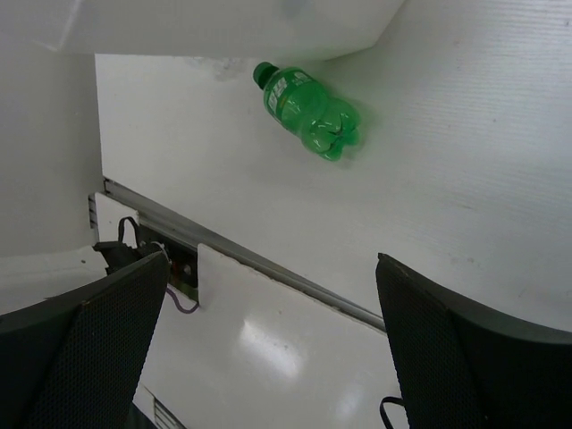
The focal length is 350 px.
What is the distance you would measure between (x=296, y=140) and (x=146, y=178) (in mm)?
378

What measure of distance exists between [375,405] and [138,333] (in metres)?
0.41

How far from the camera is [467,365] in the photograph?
7.4 centimetres

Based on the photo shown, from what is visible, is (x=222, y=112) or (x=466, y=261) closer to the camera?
(x=466, y=261)

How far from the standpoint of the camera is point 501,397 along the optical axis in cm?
6.4

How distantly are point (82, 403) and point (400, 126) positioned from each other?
346 mm

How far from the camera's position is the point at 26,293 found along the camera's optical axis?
1.490 feet

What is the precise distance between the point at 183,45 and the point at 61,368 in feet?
0.62

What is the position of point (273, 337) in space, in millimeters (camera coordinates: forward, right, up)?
(540, -20, -181)

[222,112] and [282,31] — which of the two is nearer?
[282,31]

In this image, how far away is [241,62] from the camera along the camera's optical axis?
469 mm

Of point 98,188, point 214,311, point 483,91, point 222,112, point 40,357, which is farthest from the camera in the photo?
point 98,188

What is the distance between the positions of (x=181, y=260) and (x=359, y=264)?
1.225 feet

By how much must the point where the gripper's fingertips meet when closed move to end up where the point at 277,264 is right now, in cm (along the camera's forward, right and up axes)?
(36.1, -0.6, -4.9)

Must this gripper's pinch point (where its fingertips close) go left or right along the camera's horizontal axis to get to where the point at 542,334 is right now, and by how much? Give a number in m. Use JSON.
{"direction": "right", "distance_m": 0.055}

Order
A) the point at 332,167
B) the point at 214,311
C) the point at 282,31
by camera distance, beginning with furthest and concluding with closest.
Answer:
the point at 214,311 → the point at 332,167 → the point at 282,31

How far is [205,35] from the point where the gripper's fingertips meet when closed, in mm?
146

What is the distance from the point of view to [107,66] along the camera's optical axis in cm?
69.1

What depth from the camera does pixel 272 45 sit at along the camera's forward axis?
25.8cm

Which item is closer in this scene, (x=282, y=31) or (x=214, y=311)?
(x=282, y=31)

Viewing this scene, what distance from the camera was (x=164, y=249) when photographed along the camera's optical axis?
66.2cm

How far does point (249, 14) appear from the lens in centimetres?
20.9

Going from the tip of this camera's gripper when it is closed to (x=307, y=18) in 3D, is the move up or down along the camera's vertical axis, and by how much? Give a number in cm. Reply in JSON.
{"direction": "up", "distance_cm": 16.0}

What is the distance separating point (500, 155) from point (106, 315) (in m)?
0.33

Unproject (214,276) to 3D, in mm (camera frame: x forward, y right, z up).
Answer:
(603, -123, -98)

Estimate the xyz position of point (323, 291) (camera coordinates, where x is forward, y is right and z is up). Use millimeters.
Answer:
(465, 50, -95)

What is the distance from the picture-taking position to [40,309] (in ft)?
0.28
